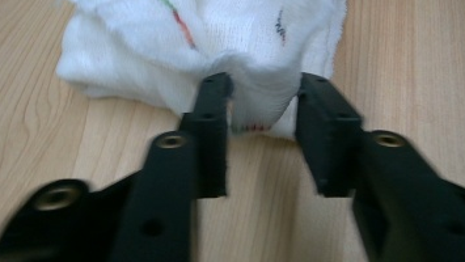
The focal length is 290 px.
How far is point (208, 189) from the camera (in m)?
0.084
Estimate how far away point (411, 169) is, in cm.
6.3
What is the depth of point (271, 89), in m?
0.100
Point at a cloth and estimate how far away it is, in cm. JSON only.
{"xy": [190, 13], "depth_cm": 12.6}
